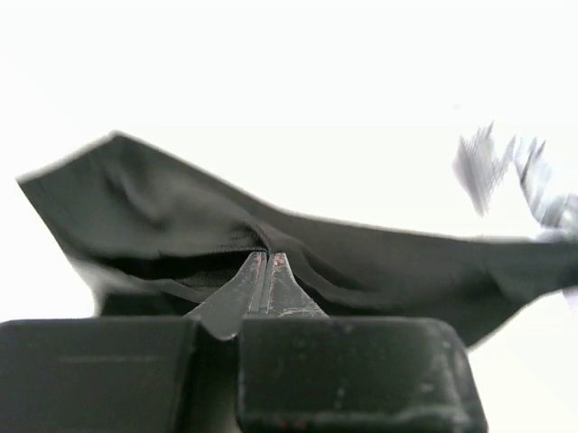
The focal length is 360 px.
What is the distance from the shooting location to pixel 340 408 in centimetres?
3.0

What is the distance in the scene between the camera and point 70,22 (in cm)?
52.4

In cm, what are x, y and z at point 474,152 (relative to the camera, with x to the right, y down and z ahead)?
(35.8, -12.6, 65.4)

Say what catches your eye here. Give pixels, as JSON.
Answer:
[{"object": "black fabric", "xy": [379, 262]}]

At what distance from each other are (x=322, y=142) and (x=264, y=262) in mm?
534

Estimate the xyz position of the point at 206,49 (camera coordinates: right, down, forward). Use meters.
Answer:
(-0.125, -0.283, 0.583)

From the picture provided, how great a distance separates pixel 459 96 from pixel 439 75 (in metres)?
0.089

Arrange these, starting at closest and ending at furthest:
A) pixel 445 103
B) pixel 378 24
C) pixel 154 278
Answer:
pixel 154 278, pixel 378 24, pixel 445 103

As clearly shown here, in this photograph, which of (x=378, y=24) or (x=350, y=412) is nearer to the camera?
(x=350, y=412)

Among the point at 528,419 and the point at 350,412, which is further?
the point at 528,419

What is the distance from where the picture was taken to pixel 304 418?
0.097 ft

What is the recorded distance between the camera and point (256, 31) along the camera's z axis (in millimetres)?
559

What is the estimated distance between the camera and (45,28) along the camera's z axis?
0.511 m

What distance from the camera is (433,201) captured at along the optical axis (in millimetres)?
682

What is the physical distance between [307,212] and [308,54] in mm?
278

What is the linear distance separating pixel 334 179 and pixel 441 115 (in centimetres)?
35.2

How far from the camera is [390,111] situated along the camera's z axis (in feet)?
2.444

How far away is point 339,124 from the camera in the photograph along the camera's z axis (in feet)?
2.178
